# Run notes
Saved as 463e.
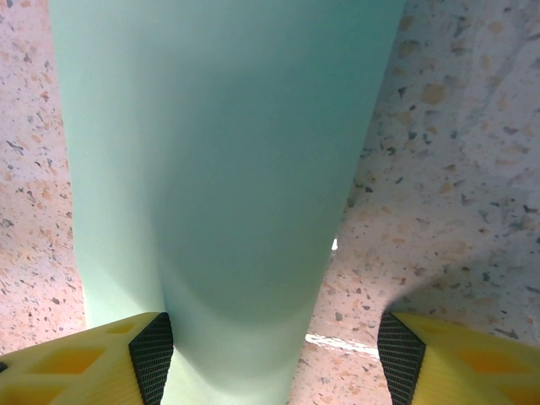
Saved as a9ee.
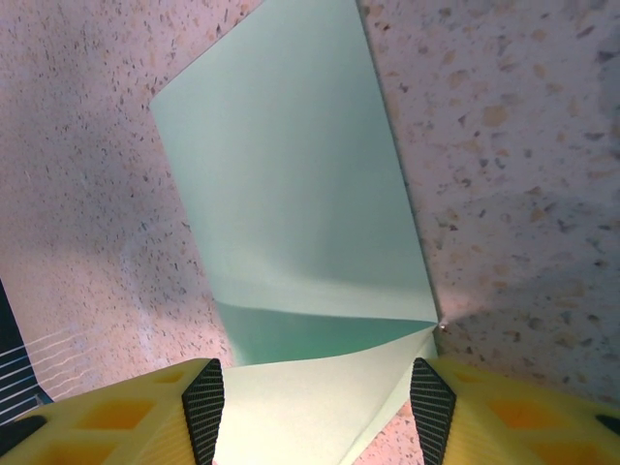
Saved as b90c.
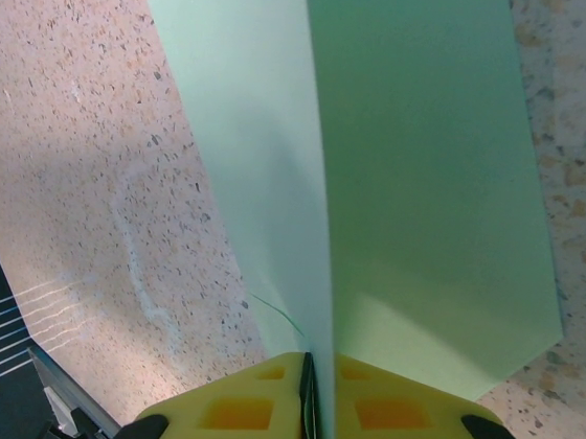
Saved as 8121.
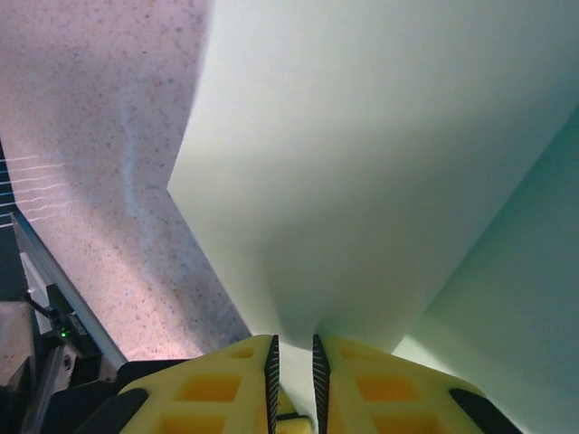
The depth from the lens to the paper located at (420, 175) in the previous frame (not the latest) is 0.083 m.
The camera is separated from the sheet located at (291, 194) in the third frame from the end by 0.114 m.
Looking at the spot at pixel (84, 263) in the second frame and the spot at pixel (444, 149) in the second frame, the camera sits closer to the spot at pixel (444, 149) in the second frame.
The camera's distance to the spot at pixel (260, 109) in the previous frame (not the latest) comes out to 0.109 m.
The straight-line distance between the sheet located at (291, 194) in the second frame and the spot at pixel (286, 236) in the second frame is 0.014 m.
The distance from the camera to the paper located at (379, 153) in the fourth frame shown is 0.095 m.
